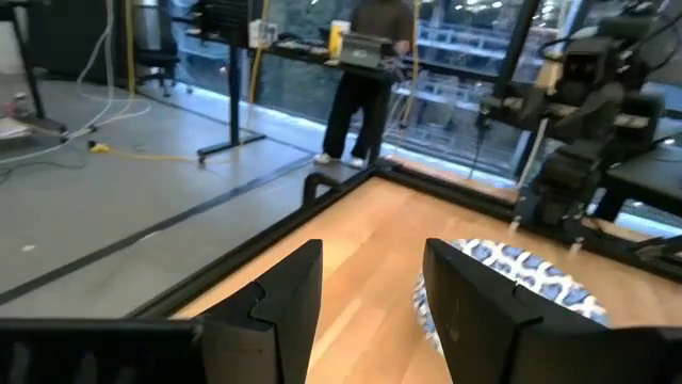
the spot at pixel column 281, row 56 camera distance: 205 cm.
farther from camera (the spot at pixel column 334, row 158 vs the spot at pixel column 359, row 348): The spot at pixel column 334, row 158.
estimated 3D distance, the spot at pixel column 281, row 56 to the spot at pixel column 359, row 348: 199 cm.
